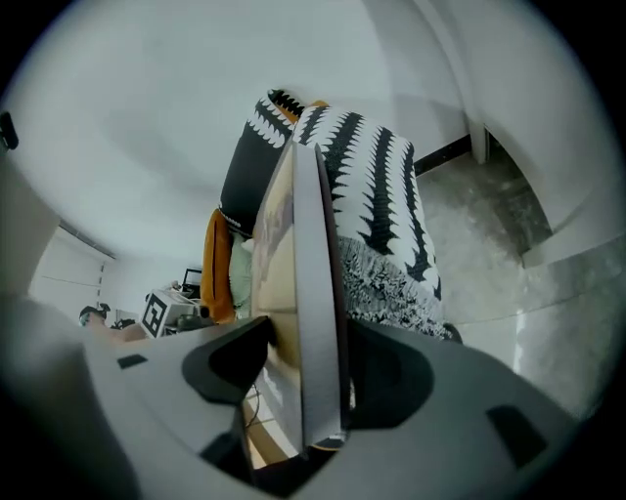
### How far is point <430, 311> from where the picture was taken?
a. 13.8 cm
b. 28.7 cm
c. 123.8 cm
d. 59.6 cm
a

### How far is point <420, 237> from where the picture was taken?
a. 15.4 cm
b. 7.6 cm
a

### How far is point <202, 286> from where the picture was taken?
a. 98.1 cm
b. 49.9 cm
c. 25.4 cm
b

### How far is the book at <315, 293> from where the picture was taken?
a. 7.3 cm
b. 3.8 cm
a

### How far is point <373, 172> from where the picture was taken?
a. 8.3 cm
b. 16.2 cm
b

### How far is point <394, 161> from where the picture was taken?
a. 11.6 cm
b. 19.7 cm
b

